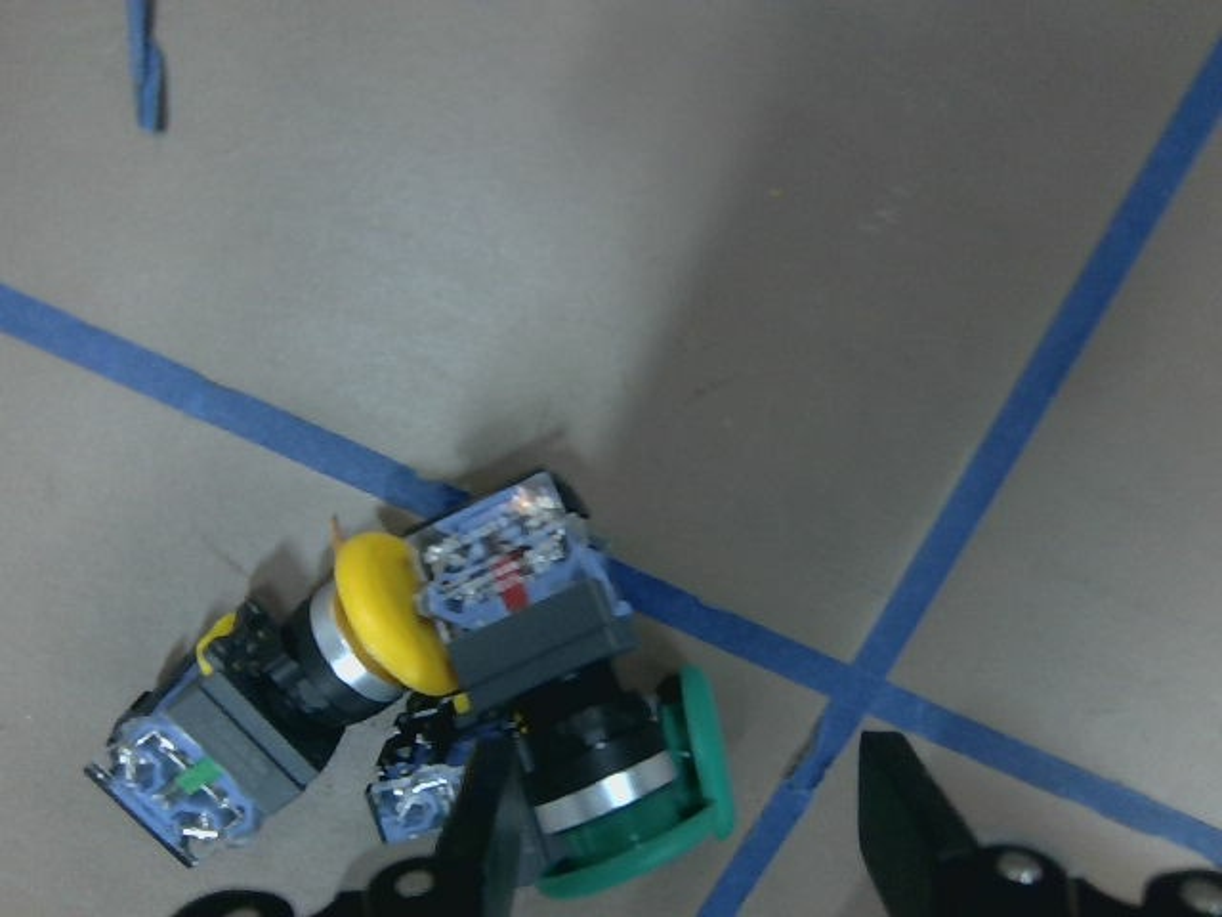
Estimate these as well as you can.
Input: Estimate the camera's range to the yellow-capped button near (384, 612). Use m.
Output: 0.176
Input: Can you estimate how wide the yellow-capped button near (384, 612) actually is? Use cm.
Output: 1.5
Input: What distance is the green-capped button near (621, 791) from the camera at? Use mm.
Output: 170
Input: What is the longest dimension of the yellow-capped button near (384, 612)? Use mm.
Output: 33
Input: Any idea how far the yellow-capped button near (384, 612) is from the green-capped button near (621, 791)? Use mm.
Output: 58
